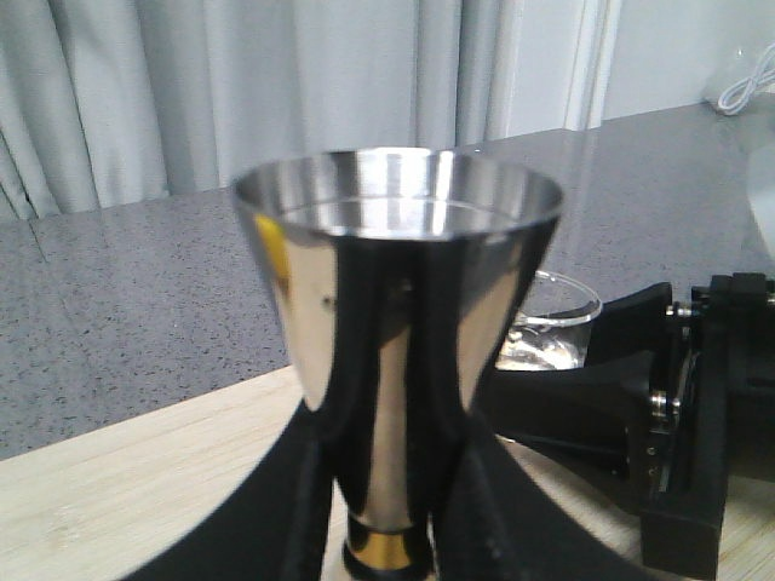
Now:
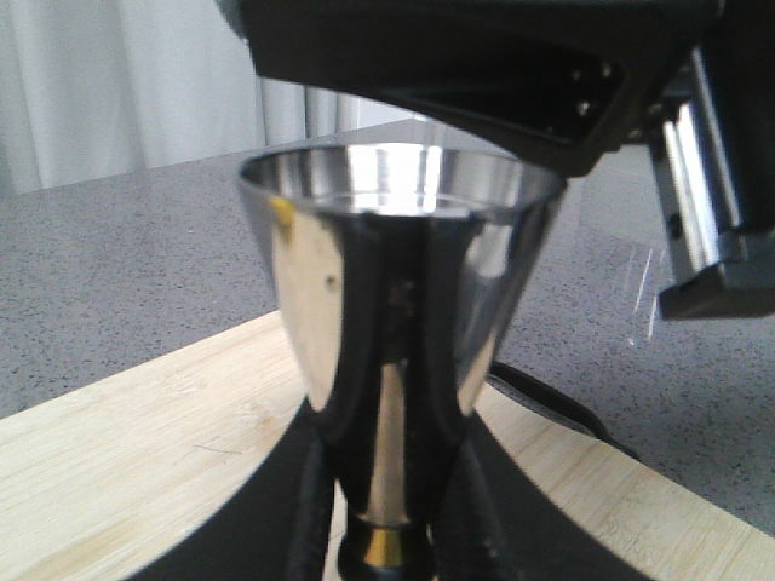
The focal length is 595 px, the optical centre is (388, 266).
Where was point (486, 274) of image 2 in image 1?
moved
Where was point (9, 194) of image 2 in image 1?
[192, 188]
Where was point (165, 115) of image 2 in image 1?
[327, 118]
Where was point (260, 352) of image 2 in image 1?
hidden
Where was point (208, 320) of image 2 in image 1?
hidden
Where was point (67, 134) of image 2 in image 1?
[244, 136]
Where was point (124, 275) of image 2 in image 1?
hidden
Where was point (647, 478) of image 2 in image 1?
out of view
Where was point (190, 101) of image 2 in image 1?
[351, 105]
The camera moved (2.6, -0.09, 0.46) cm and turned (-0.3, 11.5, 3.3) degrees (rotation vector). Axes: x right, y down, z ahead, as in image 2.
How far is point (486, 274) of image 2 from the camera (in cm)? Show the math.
Match in image 1: it moved, so can't triangulate
Depth by eye ≈ 6.8 cm
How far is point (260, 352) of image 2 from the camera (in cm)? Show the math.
Match in image 1: hidden, so can't triangulate
Depth by eye ≈ 30.2 cm
